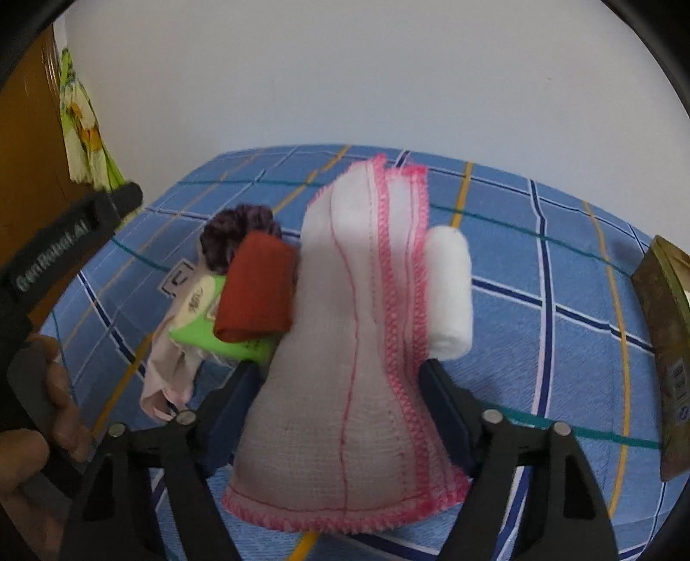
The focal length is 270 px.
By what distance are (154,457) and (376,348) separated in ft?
0.29

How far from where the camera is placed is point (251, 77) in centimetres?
30.3

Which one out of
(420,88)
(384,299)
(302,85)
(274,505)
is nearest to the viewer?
(274,505)

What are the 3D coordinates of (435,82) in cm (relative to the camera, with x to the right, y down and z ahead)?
(12.0, -25.6, 22.9)

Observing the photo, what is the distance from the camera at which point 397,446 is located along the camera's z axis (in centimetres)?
8.1

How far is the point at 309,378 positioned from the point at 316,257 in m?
0.06

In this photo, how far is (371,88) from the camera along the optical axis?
10.60 inches

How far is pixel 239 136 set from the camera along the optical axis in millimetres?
405

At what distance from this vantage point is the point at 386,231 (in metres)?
0.13

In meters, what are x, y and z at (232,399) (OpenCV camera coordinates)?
(-0.036, 0.036, 0.081)

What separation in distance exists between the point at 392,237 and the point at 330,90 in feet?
1.00

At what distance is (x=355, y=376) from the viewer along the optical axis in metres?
0.10

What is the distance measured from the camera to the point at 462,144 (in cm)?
27.9

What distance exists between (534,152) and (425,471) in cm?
36.5

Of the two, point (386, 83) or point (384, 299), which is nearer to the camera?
point (384, 299)

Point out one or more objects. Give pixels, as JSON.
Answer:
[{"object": "blue plaid bedsheet", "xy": [538, 311]}]

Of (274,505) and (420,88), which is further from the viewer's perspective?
(420,88)

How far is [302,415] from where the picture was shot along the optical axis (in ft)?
0.29
